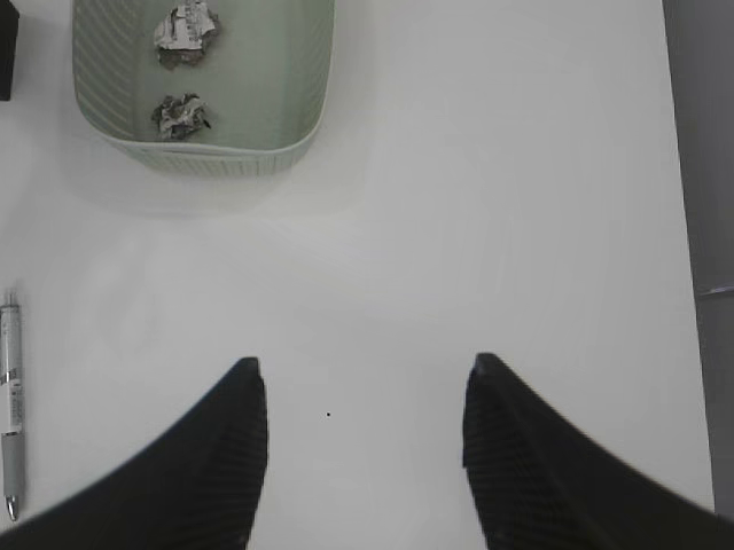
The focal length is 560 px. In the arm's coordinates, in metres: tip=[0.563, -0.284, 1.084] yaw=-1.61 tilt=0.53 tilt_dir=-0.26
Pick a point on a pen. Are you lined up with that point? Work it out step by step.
Pen: at (12, 386)
Going straight down, the gripper lands at: (305, 323)
Gap right in the image ≈ -0.195 m
Gap up in the image ≈ -0.039 m
Image right, in the arm's axes = (cos(yaw), sin(yaw)) = (cos(-1.61), sin(-1.61)) = (-0.039, -0.999)
Image up, in the arm's axes = (-sin(yaw), cos(yaw)) = (0.999, -0.039)
Move = gap right × image right + gap up × image up = -0.195 × (-0.039, -0.999) + (-0.039) × (0.999, -0.039) = (-0.031, 0.196) m
New position = tip + move = (0.563, -0.284) + (-0.031, 0.196) = (0.532, -0.088) m
Length of the move = √((-0.031)² + 0.196²) = 0.198 m
Lined up (within 0.02 m)? 0.198 ≥ 0.02, so no
